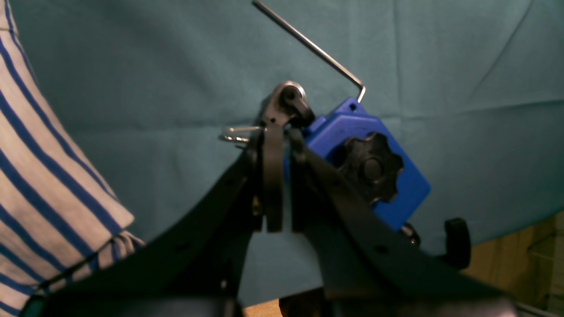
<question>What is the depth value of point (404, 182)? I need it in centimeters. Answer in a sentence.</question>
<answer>Point (404, 182) appears at a camera distance of 22.4 cm.</answer>
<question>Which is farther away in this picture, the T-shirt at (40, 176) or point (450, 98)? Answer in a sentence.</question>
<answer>Seen from the camera, of the T-shirt at (40, 176) and point (450, 98) the further one is point (450, 98).</answer>
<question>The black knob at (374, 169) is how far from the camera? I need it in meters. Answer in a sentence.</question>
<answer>The distance from the camera to the black knob at (374, 169) is 0.195 m.</answer>
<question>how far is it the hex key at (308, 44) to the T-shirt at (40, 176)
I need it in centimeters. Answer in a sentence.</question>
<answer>Between the hex key at (308, 44) and the T-shirt at (40, 176), the distance is 24.3 cm.</answer>
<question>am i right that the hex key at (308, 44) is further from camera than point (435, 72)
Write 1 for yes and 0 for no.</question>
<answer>0</answer>
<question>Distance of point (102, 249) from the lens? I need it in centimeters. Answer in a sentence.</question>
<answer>Seen from the camera, point (102, 249) lies at a depth of 18.4 cm.</answer>
